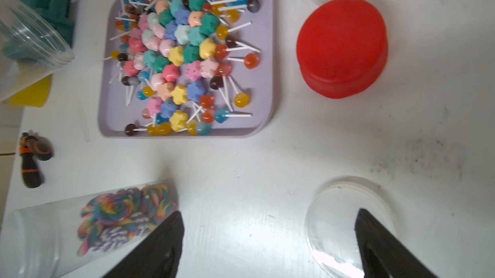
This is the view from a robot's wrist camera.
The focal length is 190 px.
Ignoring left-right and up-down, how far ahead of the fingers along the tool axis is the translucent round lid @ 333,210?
4.6 cm
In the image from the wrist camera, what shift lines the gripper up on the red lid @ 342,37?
right: 5.5 cm / up: 7.2 cm
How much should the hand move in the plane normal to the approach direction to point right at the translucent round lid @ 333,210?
right: 5.5 cm / down: 4.9 cm
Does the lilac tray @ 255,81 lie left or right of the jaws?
left
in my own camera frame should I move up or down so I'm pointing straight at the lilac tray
up
